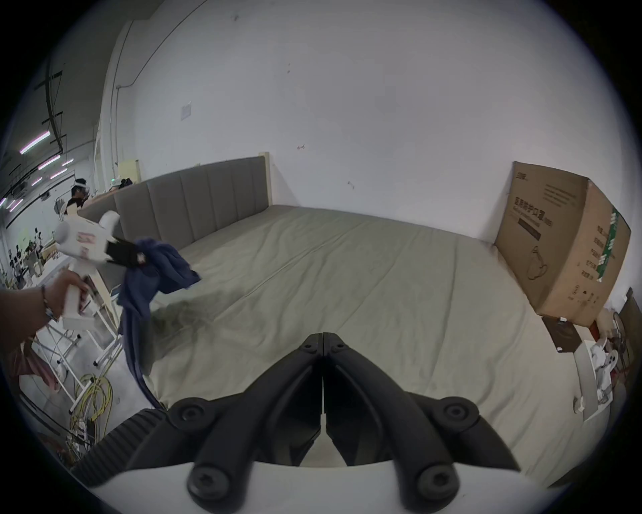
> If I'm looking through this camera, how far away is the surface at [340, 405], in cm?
7.3
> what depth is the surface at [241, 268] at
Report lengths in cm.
60.0
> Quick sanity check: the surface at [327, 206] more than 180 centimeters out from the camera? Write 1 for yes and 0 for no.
0
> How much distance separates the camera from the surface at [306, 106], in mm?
909
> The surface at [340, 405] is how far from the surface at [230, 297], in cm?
48.0
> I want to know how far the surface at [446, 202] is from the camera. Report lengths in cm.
86.8
